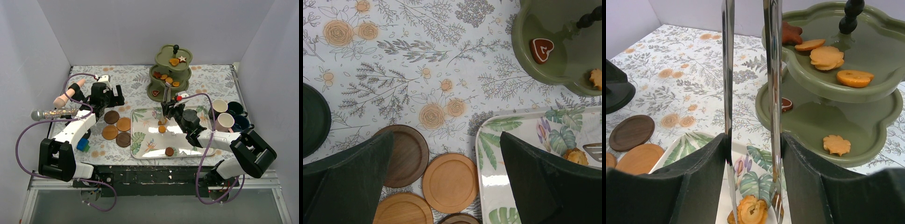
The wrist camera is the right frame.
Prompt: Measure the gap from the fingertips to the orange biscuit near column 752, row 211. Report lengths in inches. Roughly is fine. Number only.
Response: 6

